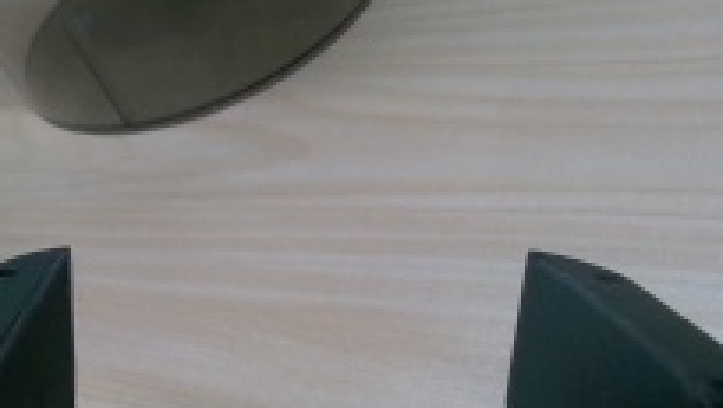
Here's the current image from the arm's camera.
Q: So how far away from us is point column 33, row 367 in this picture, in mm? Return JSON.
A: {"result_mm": 79}
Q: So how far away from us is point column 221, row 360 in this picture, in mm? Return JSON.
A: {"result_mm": 166}
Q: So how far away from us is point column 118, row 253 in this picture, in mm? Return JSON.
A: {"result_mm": 198}
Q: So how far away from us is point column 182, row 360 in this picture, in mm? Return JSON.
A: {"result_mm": 169}
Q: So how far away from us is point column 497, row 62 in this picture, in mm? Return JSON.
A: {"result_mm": 215}
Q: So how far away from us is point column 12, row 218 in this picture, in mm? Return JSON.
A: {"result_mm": 221}
